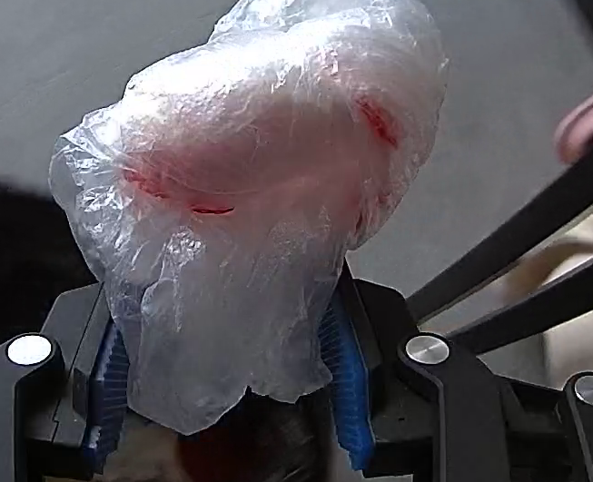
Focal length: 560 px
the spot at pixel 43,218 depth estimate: 0.341 m
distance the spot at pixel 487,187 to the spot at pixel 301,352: 0.616 m
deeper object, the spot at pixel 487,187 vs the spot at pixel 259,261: the spot at pixel 487,187
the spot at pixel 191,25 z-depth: 0.682 m
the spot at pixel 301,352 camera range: 0.096 m
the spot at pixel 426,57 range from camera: 0.099 m
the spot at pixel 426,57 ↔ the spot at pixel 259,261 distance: 0.048 m
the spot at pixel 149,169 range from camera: 0.087 m
